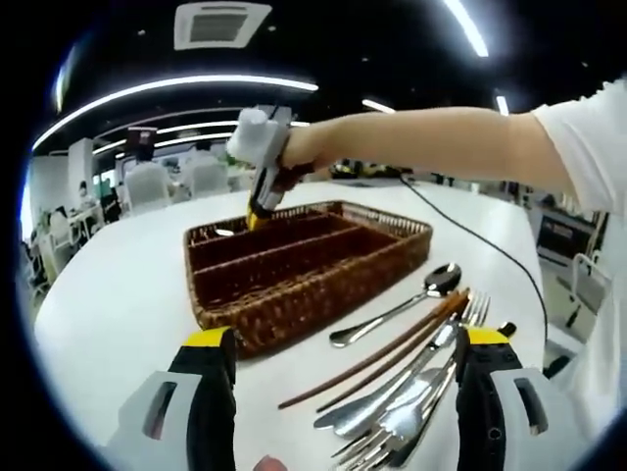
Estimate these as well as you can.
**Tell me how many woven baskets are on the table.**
One

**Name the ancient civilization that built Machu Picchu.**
The Inca

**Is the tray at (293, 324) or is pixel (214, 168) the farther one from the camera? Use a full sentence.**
Of the tray at (293, 324) and pixel (214, 168), the more distant from the viewpoint is pixel (214, 168).

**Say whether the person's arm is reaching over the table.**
Yes, an arm is reaching over the table.

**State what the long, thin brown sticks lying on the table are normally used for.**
Picking up food

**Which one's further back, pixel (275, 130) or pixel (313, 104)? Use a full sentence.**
Between pixel (313, 104) and pixel (275, 130), the one that lies farther from the camera is pixel (313, 104).

